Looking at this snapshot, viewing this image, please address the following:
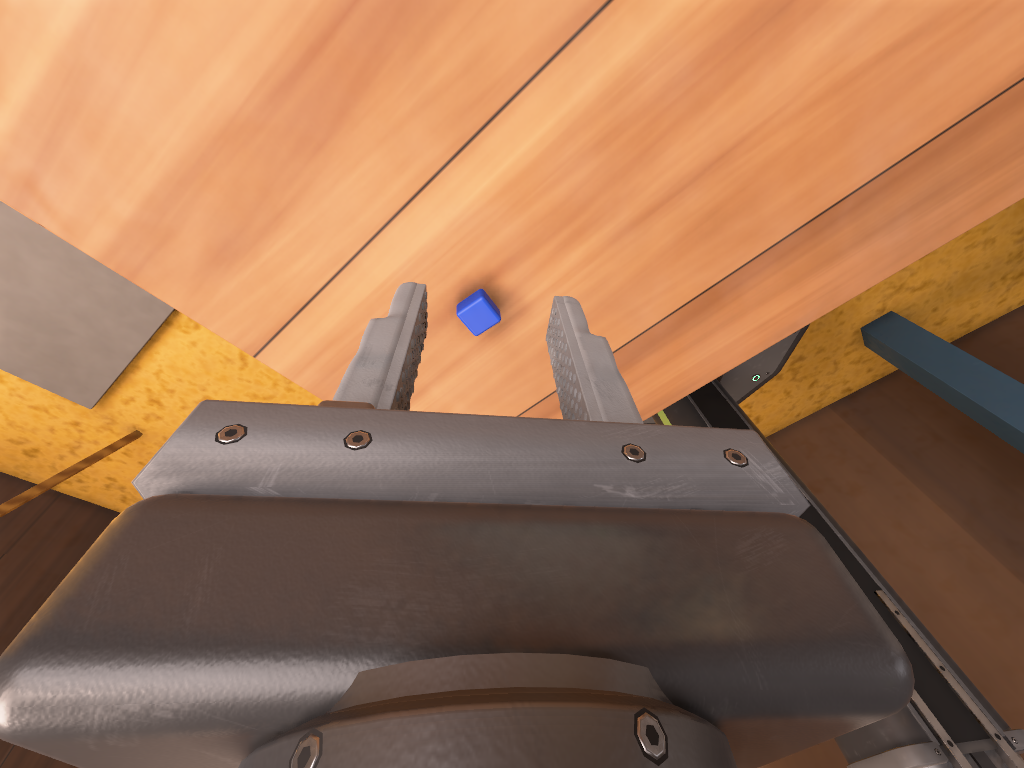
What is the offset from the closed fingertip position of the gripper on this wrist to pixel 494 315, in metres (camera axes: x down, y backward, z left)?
(-0.007, -0.049, 0.000)

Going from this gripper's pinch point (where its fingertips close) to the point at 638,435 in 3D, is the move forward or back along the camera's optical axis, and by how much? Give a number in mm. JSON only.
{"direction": "back", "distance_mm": 81}

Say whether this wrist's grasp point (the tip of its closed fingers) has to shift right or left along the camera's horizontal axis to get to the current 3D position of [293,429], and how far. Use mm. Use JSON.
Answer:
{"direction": "left", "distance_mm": 29}

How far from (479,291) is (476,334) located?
2.3 cm

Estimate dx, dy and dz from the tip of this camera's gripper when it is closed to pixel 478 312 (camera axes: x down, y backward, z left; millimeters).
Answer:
(-8, -46, 8)

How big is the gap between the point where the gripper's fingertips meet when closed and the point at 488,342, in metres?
0.073

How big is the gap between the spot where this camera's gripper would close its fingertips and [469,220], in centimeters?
5.8

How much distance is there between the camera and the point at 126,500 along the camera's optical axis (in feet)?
4.403

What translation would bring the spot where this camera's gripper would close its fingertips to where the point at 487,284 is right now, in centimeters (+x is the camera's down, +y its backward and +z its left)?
(-2.4, -5.0, 0.4)

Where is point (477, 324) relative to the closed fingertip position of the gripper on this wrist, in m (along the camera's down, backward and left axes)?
(-0.002, -0.051, 0.009)

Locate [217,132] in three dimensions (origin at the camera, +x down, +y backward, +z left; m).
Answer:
(-0.100, -0.159, 0.117)

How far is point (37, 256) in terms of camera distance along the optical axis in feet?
2.748

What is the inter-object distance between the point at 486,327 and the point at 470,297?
0.058ft

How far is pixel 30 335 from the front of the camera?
0.939 m

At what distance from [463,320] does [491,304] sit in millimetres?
17

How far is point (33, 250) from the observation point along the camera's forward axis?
0.830 meters

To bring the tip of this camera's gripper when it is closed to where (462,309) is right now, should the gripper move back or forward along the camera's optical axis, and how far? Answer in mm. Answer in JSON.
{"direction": "forward", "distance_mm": 45}

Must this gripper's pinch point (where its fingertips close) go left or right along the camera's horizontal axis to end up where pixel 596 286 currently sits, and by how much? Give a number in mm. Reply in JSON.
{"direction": "right", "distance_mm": 55}

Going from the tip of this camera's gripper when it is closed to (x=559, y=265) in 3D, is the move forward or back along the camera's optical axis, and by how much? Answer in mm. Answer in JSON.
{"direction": "forward", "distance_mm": 48}

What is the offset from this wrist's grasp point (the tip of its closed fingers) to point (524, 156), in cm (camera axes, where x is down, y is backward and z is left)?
(-7.1, -1.5, -1.5)
